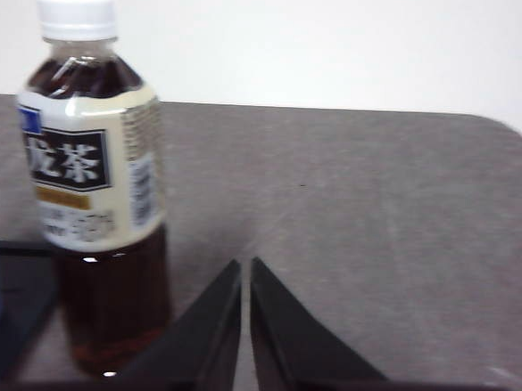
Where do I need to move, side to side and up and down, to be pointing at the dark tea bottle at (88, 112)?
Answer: 6.4 cm to the left, then 3.7 cm up
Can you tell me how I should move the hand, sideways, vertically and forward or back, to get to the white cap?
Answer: 7.0 cm to the left, then 7.3 cm up, then 7.1 cm forward
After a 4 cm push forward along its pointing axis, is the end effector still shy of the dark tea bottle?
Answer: yes
